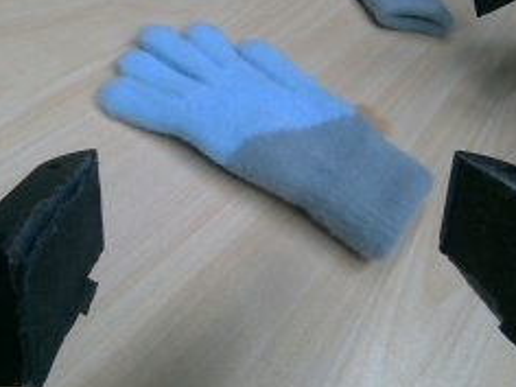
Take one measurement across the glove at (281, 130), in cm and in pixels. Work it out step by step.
Real size ≈ 13.0 cm
Endpoints: (133, 48), (416, 205)
Size in the image = √((416 − 133)² + (205 − 48)²) = 324 px
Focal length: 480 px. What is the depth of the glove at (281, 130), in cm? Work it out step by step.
Depth = focal length × real size ÷ size in the image = 480 × 13.0 ÷ 324 = 19.3 cm
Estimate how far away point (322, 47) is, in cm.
25.7
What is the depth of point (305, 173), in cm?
16.9
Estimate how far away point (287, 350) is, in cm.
14.2
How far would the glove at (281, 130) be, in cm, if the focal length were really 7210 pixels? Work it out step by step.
Depth = focal length × real size ÷ size in the image = 7210 × 13.0 ÷ 324 = 289.3 cm
